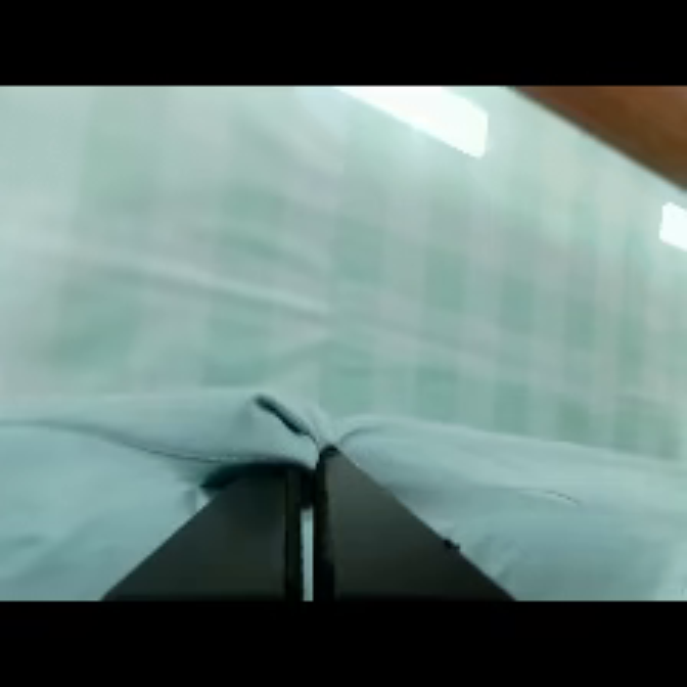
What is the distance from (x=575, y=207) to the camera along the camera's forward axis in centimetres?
60.0

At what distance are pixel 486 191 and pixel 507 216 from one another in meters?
0.027

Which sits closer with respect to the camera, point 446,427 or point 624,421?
point 446,427

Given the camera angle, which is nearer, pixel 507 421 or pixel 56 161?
pixel 56 161

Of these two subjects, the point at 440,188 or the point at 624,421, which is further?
the point at 624,421

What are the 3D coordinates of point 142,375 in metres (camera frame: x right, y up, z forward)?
(-0.090, -0.010, 0.372)

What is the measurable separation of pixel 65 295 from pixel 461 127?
0.312m

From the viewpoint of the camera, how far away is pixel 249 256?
1.366 ft

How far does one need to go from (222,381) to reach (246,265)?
68 mm

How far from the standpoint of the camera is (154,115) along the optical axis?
0.388m

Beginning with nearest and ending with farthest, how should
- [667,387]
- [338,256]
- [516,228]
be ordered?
[338,256] < [516,228] < [667,387]

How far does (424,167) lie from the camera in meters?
0.502

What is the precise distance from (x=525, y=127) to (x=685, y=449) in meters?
0.335

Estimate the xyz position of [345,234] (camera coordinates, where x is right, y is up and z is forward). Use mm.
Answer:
(15, 75, 458)

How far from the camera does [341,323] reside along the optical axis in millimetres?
451

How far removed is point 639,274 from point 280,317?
1.254 ft

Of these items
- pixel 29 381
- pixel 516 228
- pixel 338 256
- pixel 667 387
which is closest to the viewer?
pixel 29 381

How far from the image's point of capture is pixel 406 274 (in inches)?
19.12

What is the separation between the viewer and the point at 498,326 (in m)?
0.536

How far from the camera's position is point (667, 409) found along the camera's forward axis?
2.179 ft

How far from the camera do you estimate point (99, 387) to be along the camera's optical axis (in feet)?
1.175

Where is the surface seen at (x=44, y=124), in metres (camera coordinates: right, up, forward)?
(-0.133, 0.111, 0.354)

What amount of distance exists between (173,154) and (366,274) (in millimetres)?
141
